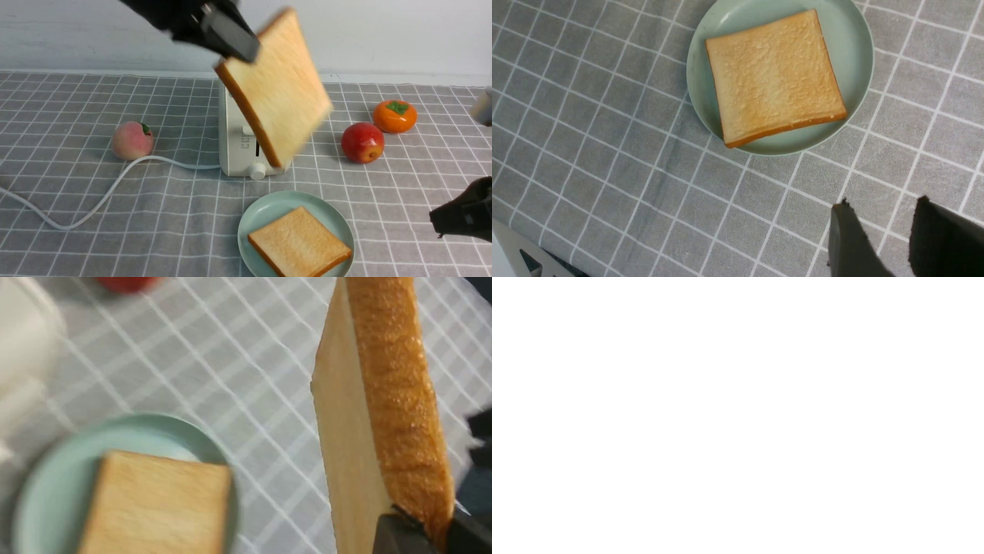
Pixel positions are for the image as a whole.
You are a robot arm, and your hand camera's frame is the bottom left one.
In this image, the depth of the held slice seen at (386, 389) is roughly 0.116 meters.
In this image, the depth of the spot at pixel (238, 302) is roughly 0.580 meters.
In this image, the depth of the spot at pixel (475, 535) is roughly 0.103 meters.
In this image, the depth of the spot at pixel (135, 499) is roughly 0.402 meters.
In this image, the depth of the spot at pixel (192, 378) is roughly 0.514 meters.
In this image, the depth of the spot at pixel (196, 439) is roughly 0.471 meters.
